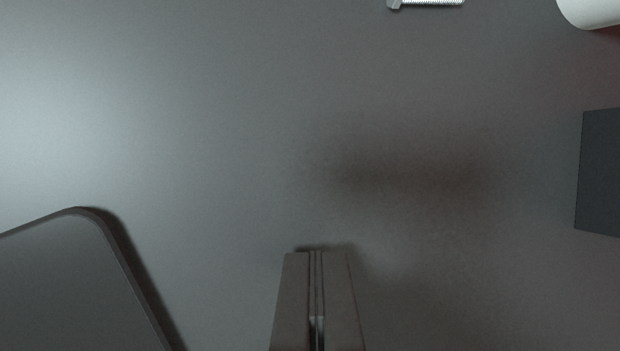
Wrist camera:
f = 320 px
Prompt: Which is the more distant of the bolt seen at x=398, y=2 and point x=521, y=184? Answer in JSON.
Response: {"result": "point x=521, y=184"}

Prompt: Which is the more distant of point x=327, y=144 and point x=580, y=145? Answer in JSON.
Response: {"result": "point x=580, y=145"}

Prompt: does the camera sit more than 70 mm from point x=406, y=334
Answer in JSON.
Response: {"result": true}

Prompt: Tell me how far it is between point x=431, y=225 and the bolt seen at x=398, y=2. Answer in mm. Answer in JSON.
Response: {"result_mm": 98}

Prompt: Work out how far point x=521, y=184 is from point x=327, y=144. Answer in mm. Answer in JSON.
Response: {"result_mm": 107}

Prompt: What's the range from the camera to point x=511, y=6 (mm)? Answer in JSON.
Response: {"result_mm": 156}

